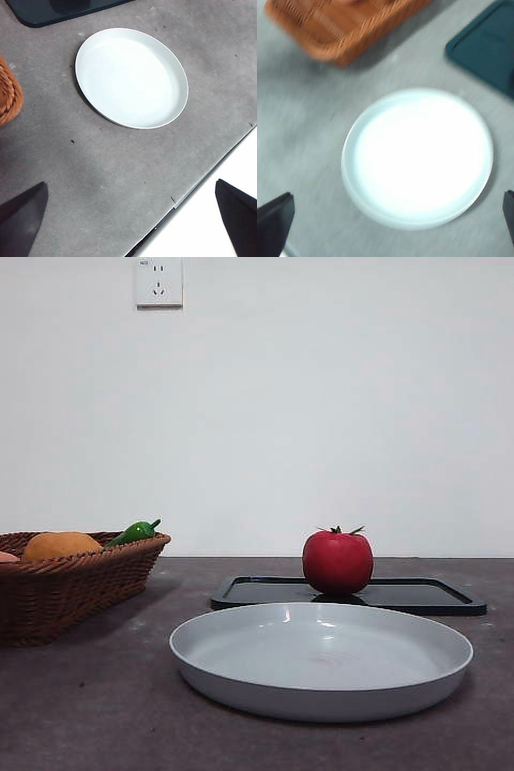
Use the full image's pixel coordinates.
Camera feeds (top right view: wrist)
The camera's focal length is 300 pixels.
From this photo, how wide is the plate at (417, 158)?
approximately 18.8 cm
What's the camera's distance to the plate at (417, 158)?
approximately 38.5 cm
